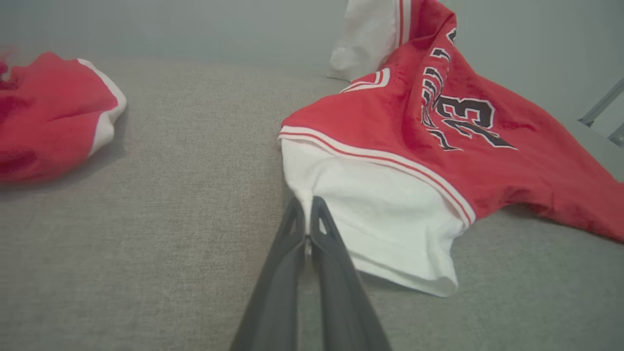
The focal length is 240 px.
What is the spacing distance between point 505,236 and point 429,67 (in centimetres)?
16.7

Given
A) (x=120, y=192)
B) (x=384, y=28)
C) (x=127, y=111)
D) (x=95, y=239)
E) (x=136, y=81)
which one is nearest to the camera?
(x=95, y=239)

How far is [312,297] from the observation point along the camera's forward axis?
0.124m

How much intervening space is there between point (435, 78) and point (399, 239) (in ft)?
0.564

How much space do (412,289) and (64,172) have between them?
21.9 centimetres

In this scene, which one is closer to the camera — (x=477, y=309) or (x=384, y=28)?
(x=477, y=309)

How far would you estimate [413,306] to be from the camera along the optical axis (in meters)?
0.132

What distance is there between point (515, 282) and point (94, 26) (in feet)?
2.516

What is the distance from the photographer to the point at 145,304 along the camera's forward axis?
0.358ft

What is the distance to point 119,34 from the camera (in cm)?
48.2

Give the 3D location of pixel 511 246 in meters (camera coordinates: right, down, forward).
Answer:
(0.143, 0.044, 0.168)

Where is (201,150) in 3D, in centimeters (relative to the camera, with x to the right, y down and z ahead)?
(-8.3, -2.7, 17.9)

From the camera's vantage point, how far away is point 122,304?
0.353 feet

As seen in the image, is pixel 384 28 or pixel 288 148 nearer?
pixel 288 148

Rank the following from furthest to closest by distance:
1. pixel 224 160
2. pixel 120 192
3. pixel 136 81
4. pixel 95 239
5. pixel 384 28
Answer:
pixel 384 28
pixel 136 81
pixel 224 160
pixel 120 192
pixel 95 239

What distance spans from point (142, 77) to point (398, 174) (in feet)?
0.900

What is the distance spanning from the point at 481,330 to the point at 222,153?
200 millimetres

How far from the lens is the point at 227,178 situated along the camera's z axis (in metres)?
0.165

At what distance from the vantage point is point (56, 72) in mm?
206

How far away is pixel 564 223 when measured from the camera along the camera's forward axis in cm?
18.9

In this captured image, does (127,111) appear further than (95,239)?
Yes

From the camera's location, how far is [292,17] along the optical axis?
530 millimetres

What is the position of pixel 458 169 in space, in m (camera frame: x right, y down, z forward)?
(0.119, -0.013, 0.193)
